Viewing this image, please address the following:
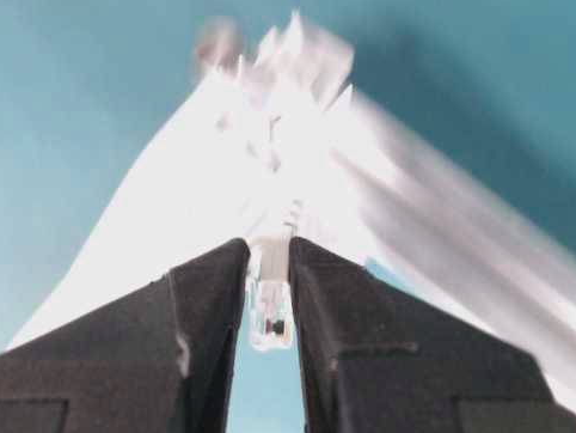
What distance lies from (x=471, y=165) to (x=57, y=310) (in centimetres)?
13.7

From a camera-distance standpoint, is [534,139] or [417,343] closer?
[417,343]

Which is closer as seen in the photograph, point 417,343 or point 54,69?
point 417,343

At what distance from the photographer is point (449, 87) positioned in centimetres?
23.1

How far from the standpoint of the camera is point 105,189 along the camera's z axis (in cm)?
25.1

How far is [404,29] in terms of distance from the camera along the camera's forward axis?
9.27 inches

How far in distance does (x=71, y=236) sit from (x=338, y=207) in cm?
9.3

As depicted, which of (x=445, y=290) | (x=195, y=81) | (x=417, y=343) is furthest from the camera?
(x=195, y=81)

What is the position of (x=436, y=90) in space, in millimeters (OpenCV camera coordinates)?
(44, -37, 231)

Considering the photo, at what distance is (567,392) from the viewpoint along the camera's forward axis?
21.1 cm

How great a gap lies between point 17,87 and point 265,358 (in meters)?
0.124

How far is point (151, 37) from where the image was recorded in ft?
0.831

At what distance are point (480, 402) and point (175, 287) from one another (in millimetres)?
49

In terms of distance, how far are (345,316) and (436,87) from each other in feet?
0.479

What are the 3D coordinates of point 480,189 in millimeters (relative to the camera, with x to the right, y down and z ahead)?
(56, -8, 226)

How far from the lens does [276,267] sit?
6.46 inches

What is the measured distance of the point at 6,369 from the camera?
0.081 m

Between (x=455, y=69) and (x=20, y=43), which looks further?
(x=20, y=43)

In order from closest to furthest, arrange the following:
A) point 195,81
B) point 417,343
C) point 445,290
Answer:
point 417,343 → point 445,290 → point 195,81

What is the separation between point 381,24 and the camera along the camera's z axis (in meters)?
0.237

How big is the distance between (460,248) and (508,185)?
2.4 cm

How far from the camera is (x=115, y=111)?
25.3cm

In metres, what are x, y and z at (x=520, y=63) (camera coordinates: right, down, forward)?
(0.067, -0.044, 0.227)
